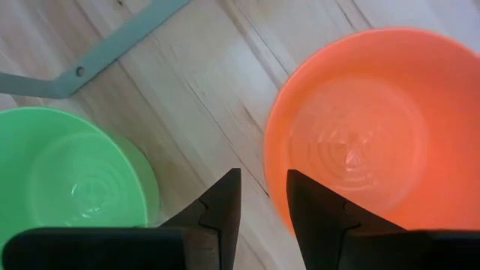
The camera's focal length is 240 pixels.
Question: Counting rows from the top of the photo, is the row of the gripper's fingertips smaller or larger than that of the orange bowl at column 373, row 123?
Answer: Larger.

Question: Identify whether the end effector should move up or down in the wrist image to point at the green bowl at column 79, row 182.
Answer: down

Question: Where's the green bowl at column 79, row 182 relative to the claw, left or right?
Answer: left

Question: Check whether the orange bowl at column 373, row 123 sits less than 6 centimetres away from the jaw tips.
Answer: No.

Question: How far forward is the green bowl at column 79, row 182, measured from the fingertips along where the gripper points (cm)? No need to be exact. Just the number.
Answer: 5

